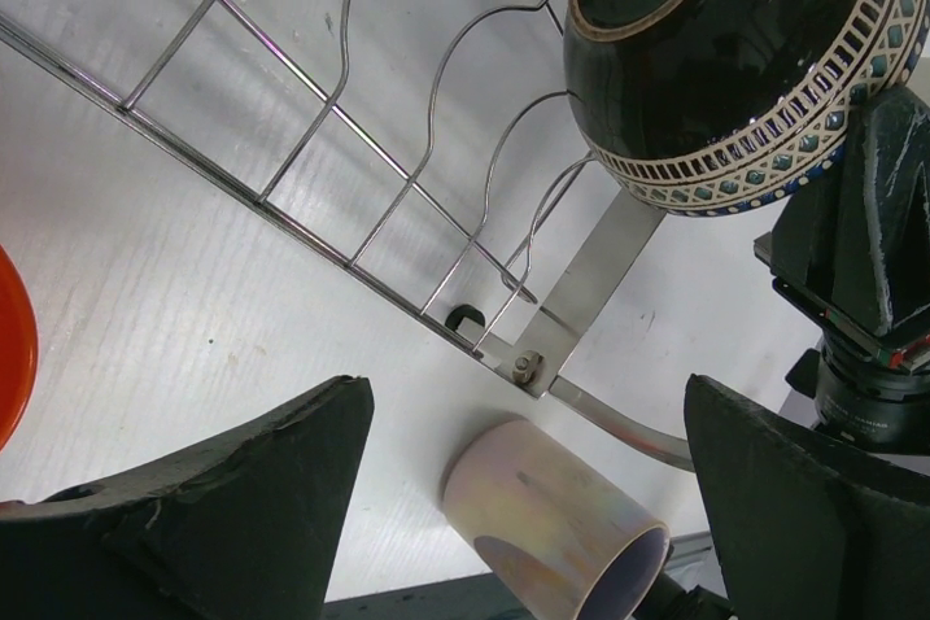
the orange bowl @ (4,323) lateral displacement:
Left by 115 millimeters
the orange bowl @ (4,323) depth:
124 millimeters
